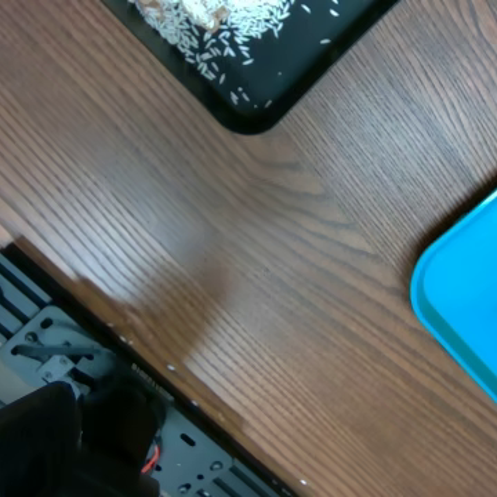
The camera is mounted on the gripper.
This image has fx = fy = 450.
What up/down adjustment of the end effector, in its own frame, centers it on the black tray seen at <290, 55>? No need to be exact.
up by 0.06 metres

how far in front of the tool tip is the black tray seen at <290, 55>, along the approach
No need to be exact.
~0.25 metres

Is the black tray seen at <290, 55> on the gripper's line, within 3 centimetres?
no

